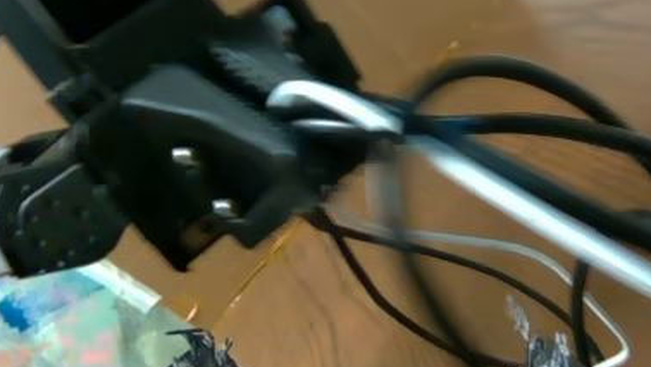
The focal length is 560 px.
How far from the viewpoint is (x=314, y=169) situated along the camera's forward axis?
0.427 feet

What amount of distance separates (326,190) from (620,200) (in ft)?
1.21

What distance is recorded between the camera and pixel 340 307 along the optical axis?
0.66 m

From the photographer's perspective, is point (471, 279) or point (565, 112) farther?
point (565, 112)

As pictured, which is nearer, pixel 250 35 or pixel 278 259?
pixel 250 35

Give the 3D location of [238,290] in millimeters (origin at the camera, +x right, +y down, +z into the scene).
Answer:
(-149, 186, 985)

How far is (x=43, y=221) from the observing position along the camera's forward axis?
0.869 feet

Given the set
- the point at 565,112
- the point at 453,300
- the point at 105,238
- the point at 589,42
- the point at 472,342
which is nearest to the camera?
the point at 105,238

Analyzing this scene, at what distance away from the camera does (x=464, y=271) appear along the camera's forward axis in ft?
1.70

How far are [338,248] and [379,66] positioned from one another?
0.34 meters

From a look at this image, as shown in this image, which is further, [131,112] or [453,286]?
[453,286]

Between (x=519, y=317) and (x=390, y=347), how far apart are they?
0.531 feet

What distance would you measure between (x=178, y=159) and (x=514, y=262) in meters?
0.37

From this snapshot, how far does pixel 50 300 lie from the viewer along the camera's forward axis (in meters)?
0.94

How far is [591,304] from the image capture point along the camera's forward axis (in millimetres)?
363

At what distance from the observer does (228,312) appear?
96.3cm

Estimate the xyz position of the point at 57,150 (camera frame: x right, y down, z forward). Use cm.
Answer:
(-13.3, -1.6, 28.7)

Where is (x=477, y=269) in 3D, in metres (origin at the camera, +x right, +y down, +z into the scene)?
(0.139, 0.078, 0.498)

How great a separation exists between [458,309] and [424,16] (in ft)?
1.97

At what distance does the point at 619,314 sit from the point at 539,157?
21.9 centimetres

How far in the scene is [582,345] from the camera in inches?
14.04

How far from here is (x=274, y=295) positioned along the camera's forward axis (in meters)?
0.85

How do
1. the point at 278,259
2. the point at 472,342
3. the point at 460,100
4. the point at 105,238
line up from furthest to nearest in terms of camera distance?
the point at 278,259
the point at 460,100
the point at 472,342
the point at 105,238
